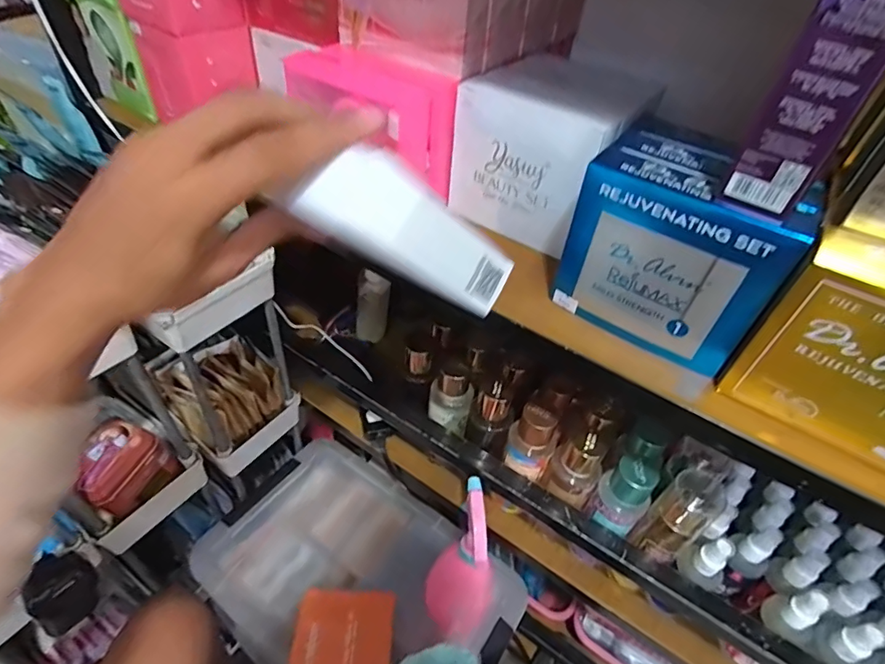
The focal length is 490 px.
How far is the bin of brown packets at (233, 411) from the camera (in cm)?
67.0
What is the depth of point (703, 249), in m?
0.309
